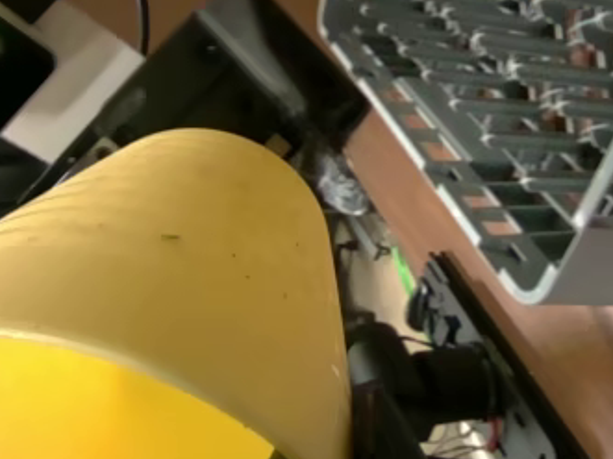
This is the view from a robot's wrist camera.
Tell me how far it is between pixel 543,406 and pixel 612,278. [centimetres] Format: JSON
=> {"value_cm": 17.2}
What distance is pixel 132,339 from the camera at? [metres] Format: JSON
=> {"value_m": 0.059}
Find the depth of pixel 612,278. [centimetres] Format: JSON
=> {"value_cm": 34.4}
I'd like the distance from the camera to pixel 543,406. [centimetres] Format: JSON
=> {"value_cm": 47.4}
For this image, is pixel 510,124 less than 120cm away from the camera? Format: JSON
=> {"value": true}
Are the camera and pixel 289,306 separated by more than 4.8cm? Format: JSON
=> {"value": true}
